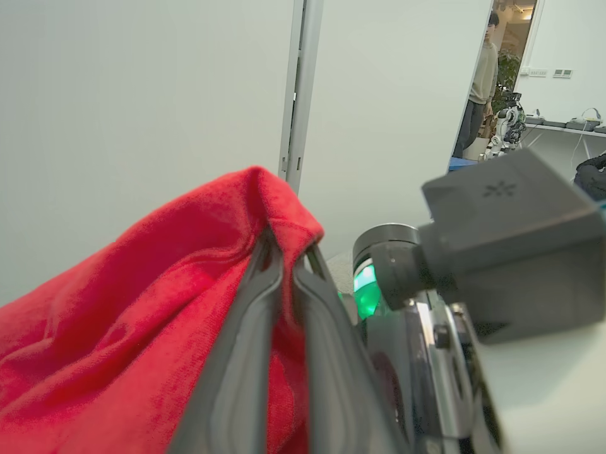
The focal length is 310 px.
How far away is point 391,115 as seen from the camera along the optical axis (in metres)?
1.019

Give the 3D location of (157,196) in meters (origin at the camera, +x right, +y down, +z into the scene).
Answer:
(-0.278, -0.059, 0.567)

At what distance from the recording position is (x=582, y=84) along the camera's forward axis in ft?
8.765

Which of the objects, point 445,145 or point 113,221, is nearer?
point 113,221

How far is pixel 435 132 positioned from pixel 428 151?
0.077 metres

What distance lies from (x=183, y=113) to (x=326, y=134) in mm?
413

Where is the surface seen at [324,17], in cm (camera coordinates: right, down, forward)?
(5.2, -48.8, 69.5)

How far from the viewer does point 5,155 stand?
38.4 cm

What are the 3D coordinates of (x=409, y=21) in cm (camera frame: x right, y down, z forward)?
(31.9, -61.8, 91.1)

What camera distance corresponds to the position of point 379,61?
2.892 ft

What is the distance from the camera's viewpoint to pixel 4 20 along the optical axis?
32.9 cm

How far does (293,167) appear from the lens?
0.802 meters

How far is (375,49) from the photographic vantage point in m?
0.853

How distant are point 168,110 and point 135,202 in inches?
7.03

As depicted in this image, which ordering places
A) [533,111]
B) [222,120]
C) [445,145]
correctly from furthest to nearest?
1. [533,111]
2. [445,145]
3. [222,120]

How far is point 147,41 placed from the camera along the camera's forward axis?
45.6 cm

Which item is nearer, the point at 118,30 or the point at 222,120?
the point at 118,30

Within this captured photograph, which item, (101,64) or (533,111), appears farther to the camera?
(533,111)

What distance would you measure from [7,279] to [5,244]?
0.061 metres

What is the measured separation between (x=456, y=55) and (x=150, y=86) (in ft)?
3.800

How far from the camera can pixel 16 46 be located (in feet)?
1.141

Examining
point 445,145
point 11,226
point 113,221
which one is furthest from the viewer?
point 445,145

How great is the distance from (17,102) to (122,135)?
0.474 feet
